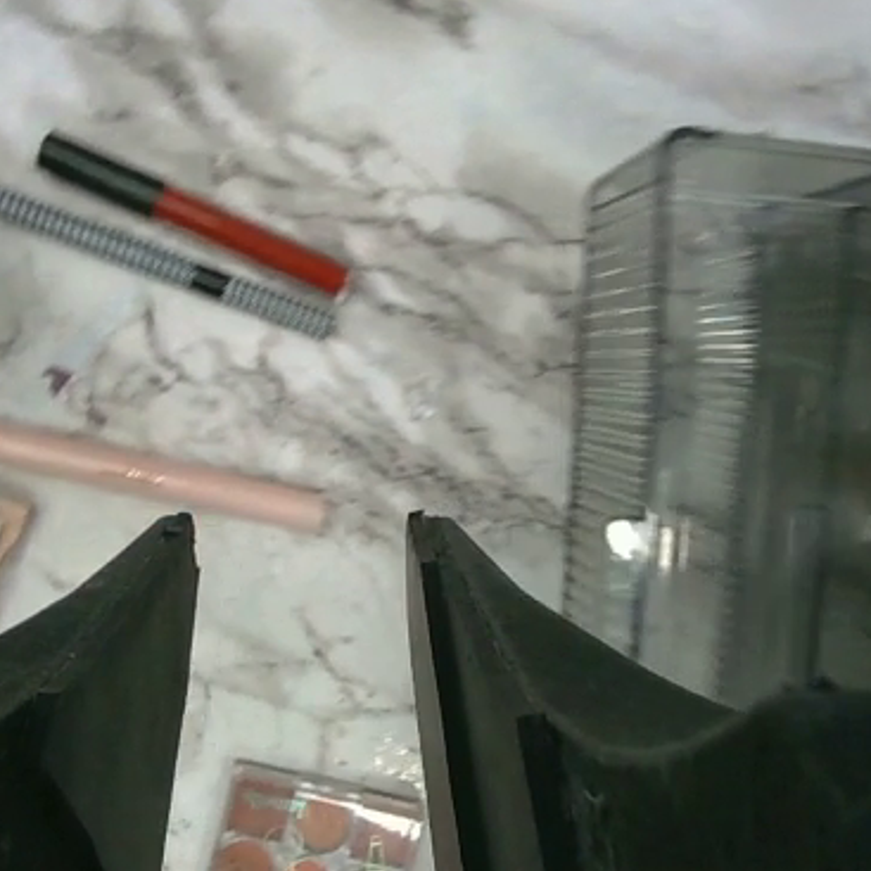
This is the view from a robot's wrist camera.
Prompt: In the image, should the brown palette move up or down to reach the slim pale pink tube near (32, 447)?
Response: up

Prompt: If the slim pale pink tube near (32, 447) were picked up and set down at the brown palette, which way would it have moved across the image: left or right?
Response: right

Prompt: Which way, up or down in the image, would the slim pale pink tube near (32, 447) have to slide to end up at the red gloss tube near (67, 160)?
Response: up

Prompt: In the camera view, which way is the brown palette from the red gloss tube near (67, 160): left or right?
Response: right

